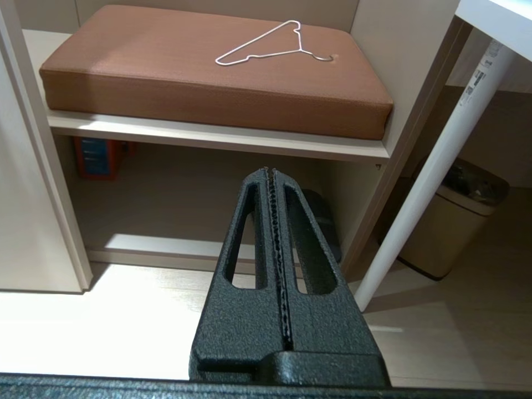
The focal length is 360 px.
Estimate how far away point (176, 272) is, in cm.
95.0
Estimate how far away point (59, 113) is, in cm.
69.9
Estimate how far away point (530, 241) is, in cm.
111.5
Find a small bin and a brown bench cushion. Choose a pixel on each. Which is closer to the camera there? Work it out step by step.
Small bin: at (472, 192), depth ≈ 81.5 cm
Brown bench cushion: at (132, 68), depth ≈ 67.4 cm
Compare the depths: 67.4 < 81.5
Answer: brown bench cushion
